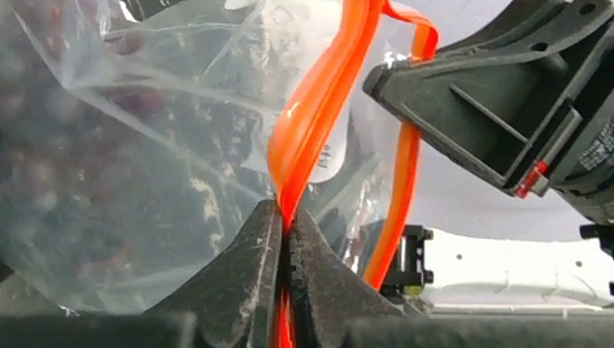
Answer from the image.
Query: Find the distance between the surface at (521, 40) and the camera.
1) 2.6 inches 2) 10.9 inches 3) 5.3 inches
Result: 2
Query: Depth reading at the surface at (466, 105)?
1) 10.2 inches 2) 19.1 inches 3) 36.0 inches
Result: 1
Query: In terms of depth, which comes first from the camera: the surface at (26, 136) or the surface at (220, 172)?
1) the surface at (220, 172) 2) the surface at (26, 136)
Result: 1
